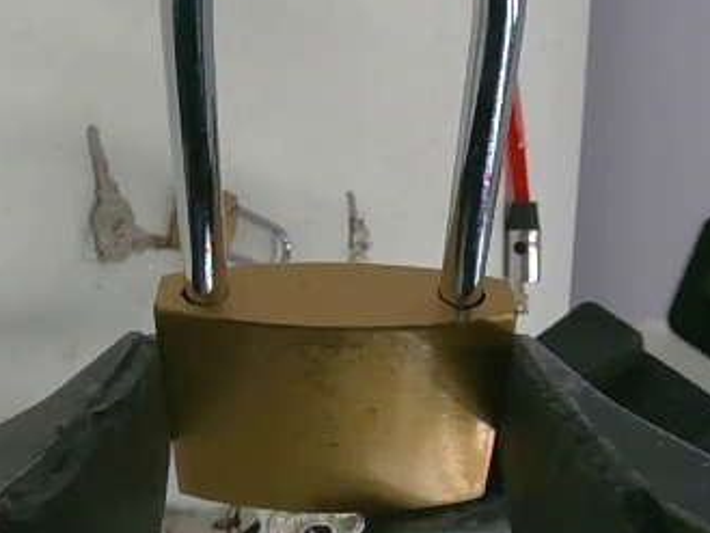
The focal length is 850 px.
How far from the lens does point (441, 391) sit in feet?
0.44

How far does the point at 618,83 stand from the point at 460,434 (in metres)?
0.73

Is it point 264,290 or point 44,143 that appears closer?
point 264,290

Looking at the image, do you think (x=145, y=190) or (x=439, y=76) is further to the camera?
(x=439, y=76)

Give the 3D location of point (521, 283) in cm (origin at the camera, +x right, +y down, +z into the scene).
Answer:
(12.4, 1.3, 63.4)

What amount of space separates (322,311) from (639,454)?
0.05 metres

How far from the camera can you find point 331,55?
434 mm

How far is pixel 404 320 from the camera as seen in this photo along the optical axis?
12.9 centimetres

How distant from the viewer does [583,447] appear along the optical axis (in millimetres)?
94

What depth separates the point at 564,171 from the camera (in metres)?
0.74

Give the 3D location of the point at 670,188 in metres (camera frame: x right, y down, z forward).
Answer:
(0.285, -0.071, 0.769)

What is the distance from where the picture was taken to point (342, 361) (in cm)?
12.8

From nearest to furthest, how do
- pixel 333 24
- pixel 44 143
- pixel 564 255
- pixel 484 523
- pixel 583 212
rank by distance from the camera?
pixel 484 523
pixel 44 143
pixel 333 24
pixel 564 255
pixel 583 212

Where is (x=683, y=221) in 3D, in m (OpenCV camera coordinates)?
(0.293, -0.041, 0.759)

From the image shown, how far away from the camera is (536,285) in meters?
0.69

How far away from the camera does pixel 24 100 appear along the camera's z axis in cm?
28.2

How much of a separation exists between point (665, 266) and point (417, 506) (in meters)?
0.68

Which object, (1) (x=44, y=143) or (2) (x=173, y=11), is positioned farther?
(1) (x=44, y=143)

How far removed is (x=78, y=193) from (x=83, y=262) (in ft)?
0.08

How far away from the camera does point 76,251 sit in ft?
1.00

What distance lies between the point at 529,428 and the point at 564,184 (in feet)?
2.14

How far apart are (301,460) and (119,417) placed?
0.04 m

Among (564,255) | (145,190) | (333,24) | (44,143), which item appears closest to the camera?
(44,143)
